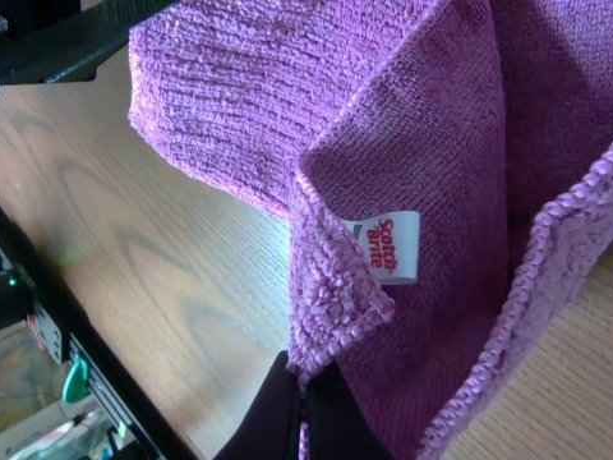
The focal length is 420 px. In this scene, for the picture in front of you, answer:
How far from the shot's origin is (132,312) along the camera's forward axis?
1.282 ft

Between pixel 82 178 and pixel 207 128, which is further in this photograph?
pixel 82 178

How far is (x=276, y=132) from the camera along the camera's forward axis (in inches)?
7.74

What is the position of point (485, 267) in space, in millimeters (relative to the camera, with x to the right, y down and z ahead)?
(60, 12, 138)

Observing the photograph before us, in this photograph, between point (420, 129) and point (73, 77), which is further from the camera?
point (73, 77)

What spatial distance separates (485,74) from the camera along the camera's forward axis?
13.7 centimetres

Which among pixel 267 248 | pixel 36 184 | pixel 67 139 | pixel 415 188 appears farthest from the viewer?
pixel 36 184

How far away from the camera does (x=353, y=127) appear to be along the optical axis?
0.394 feet

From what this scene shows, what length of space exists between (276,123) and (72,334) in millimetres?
397

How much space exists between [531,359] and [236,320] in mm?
186

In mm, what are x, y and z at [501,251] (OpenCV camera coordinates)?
(69, 7, 147)

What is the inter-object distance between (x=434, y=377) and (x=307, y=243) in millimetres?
55

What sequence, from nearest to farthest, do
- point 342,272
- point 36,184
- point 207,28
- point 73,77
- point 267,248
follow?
point 342,272
point 73,77
point 207,28
point 267,248
point 36,184

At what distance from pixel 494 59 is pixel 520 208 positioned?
5.5cm

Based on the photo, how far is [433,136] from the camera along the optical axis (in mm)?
124

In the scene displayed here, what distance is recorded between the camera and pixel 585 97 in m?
0.138

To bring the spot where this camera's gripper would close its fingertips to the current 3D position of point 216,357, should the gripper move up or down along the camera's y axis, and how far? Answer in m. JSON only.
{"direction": "down", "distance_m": 0.065}

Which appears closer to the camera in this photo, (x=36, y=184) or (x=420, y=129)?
(x=420, y=129)

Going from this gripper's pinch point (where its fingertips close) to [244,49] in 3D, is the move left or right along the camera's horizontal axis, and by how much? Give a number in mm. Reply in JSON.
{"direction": "left", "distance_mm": 27}

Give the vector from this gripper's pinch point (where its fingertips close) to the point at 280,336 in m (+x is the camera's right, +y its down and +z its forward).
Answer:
(-0.015, 0.035, 0.173)

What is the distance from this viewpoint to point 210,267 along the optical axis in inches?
11.57

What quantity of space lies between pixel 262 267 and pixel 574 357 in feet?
0.546

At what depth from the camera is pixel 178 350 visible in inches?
14.05

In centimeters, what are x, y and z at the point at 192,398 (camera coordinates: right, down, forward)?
(-10.2, 14.9, 36.6)

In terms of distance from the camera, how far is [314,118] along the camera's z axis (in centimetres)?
18.7

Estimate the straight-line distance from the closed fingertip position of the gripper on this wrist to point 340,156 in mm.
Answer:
62

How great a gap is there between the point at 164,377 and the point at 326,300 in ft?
1.172
